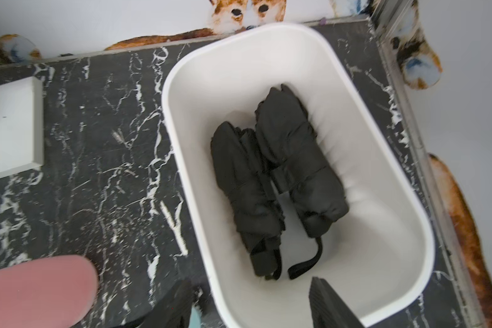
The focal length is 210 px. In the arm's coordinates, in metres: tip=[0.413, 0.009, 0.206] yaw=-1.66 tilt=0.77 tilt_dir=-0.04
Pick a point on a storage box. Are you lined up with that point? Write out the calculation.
Storage box: pixel (360, 148)
Spot straight below the gripper: (258, 262)
Gap right in the picture ≈ 0.094 m
Gap up in the picture ≈ 0.097 m
Picture right, in the arm's axes = (cos(yaw), sin(yaw)) = (cos(-1.66), sin(-1.66)) = (-0.089, -0.996)
Picture up, in the arm's axes = (-sin(yaw), cos(yaw)) = (0.996, -0.089)
Move = gap right × picture right + gap up × picture up = 0.094 × (-0.089, -0.996) + 0.097 × (0.996, -0.089) = (0.088, -0.102) m
Goal = tip + move = (0.413, 0.009) + (0.088, -0.102) = (0.501, -0.093) m
Distance to move = √(0.088² + (-0.102)²) = 0.135 m
Lined up (within 0.02 m)? 0.135 ≥ 0.02, so no
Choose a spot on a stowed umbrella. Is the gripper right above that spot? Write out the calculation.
Stowed umbrella: pixel (246, 191)
Spot straight below the gripper: (258, 262)
Gap right in the picture ≈ -0.014 m
Gap up in the picture ≈ 0.069 m
Picture right, in the arm's axes = (cos(yaw), sin(yaw)) = (cos(-1.66), sin(-1.66)) = (-0.089, -0.996)
Picture up, in the arm's axes = (-sin(yaw), cos(yaw)) = (0.996, -0.089)
Move = gap right × picture right + gap up × picture up = -0.014 × (-0.089, -0.996) + 0.069 × (0.996, -0.089) = (0.070, 0.008) m
Goal = tip + move = (0.413, 0.009) + (0.070, 0.008) = (0.483, 0.017) m
Distance to move = √(0.070² + 0.008²) = 0.070 m
Lined up (within 0.02 m)? 0.070 ≥ 0.02, so no
